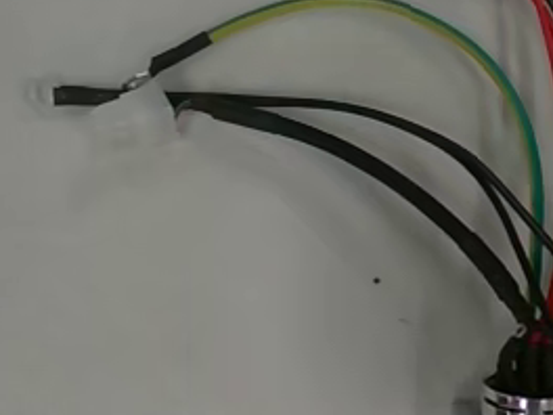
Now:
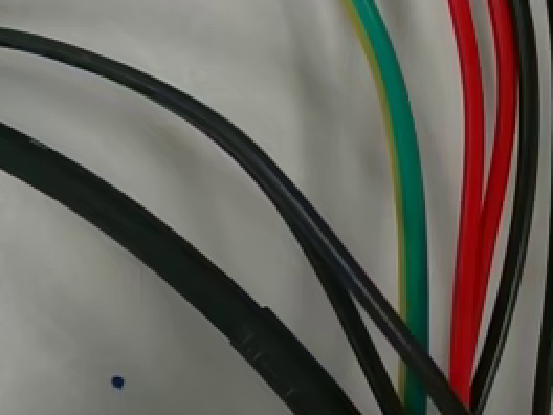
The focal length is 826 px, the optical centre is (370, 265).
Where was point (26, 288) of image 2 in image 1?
[336, 231]
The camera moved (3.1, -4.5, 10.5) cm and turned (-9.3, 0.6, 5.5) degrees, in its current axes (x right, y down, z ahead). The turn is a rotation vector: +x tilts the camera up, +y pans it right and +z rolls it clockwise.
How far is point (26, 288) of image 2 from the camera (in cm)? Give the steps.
Same point in image 1: (336, 231)
Lens distortion: small
Without the rotation = (336, 231) rotated by (9.3, -0.6, -5.5) degrees = (317, 99)
Parallax in x = 317 - 26 = 291 px
Pixels from centre = 317 - 370 = -53 px
Depth = (focal length * move right - pixels from centre * move ahead) / parallax = (826 * 3.1 - (-53) * 10.5) / 291 = (2560.6 - (-556.5)) / 291 = 3117.1 / 291 = 10.7 cm
